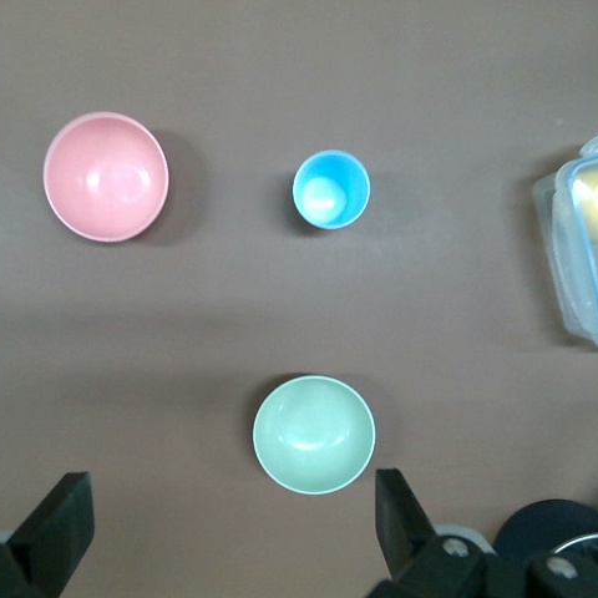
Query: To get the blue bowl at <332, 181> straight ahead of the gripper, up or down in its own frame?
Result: Up
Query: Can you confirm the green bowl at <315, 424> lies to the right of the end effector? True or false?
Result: True
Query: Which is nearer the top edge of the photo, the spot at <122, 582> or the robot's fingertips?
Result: The robot's fingertips
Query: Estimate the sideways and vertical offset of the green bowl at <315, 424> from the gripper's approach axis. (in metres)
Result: 0.073 m to the right and 0.135 m down
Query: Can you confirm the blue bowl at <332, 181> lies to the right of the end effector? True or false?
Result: True
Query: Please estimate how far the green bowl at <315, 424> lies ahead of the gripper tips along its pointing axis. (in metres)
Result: Roughly 0.399 m
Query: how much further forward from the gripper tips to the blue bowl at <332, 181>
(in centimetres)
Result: Roughly 40.2 cm
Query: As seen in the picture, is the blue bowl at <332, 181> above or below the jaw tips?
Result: Above
